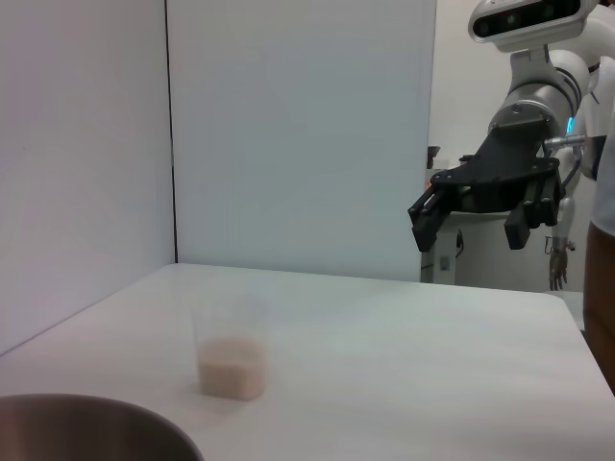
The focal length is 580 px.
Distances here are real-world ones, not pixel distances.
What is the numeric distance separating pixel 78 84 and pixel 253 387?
0.42 m

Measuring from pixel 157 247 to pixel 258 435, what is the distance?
51.4 centimetres

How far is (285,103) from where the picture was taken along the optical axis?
0.88 metres

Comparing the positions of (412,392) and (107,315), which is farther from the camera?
(107,315)

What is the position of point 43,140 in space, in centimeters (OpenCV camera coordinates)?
(-28.0, -10.1, 64.4)

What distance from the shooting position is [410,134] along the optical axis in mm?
841

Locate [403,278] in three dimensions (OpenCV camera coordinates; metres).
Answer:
(0.155, 0.069, 0.891)

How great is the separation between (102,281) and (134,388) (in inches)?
10.66

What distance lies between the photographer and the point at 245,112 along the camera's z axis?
89.8cm

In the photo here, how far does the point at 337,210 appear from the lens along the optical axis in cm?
89.6

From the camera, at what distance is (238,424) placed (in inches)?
18.95

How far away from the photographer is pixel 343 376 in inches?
22.23

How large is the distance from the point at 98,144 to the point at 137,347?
0.894 ft

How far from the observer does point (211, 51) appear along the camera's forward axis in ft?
2.92

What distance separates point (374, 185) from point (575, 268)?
2.04 meters

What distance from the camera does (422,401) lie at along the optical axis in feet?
1.70

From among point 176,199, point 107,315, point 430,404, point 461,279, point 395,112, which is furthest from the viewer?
point 461,279

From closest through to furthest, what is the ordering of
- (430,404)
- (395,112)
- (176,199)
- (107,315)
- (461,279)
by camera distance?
(430,404) → (107,315) → (395,112) → (176,199) → (461,279)

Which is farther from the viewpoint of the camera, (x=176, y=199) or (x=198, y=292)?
(x=176, y=199)

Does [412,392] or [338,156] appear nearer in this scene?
[412,392]

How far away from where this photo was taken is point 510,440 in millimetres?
462

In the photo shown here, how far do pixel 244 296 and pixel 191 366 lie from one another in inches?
8.46

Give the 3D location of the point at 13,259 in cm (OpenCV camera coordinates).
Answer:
(-29.8, 2.8, 61.4)
